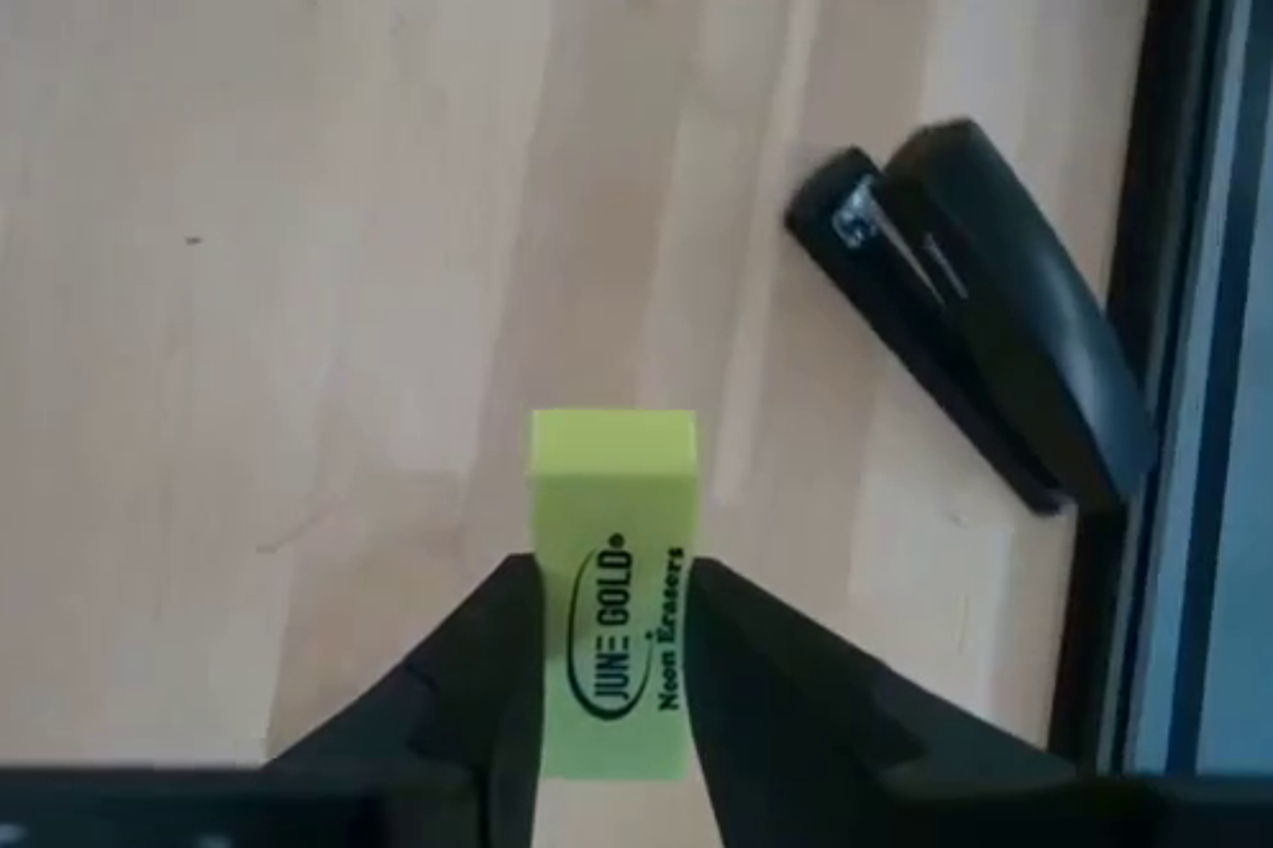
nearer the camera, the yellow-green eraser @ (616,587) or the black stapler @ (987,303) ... The yellow-green eraser.
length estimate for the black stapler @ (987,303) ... 14.9 cm.
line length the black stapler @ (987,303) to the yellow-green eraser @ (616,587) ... 21.3 cm.
